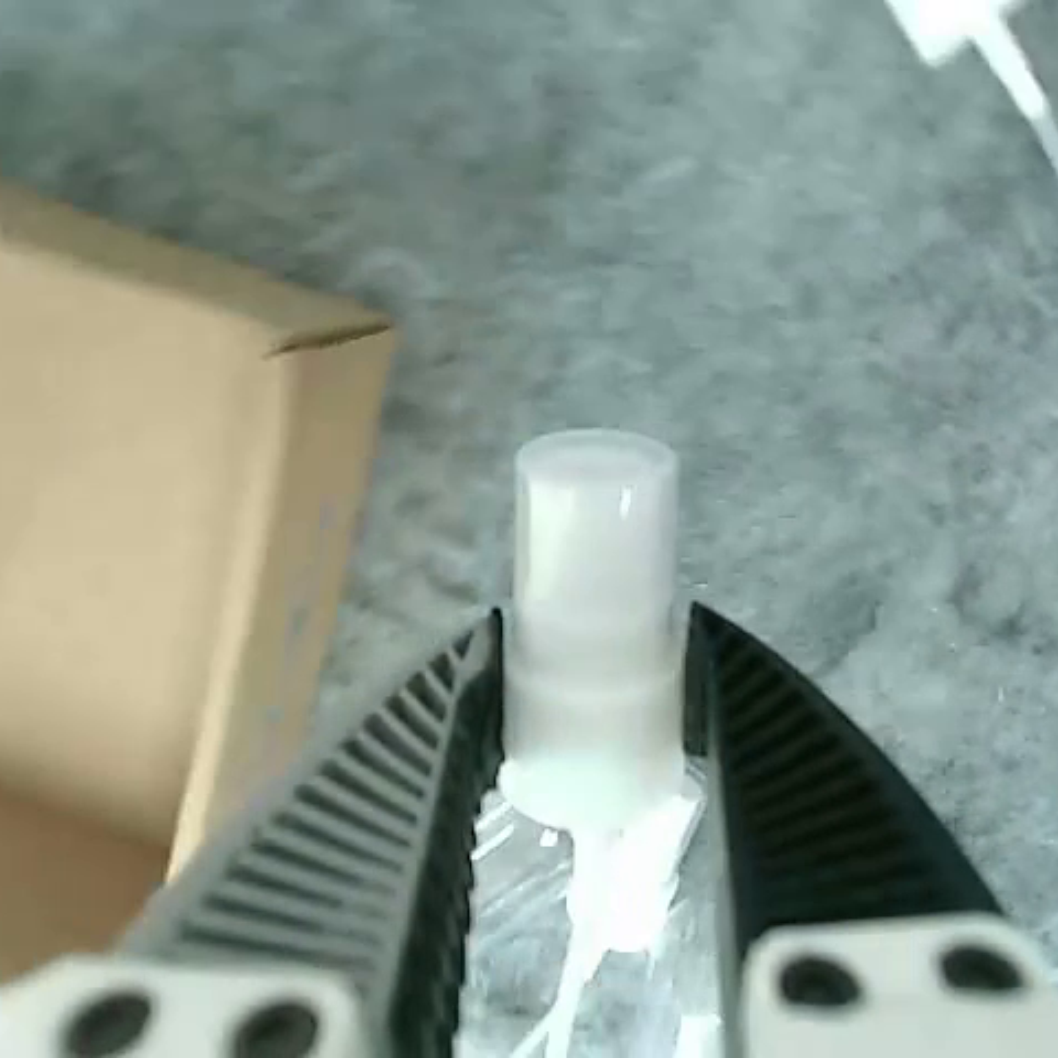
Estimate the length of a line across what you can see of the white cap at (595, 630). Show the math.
Actual span ~ 2.2 cm
Edges: (508, 630), (682, 630)
Span in pixels = 682 - 508 = 174 px
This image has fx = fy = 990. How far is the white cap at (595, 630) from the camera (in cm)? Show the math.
Depth = focal length * actual span / span in pixels = 990 * 2.2 / 174 = 12.5 cm
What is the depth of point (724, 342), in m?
0.21
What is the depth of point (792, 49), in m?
0.20
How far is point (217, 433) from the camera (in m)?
0.23
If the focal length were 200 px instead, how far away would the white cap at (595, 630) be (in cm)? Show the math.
Depth = focal length * actual span / span in pixels = 200 * 2.2 / 174 = 2.5 cm
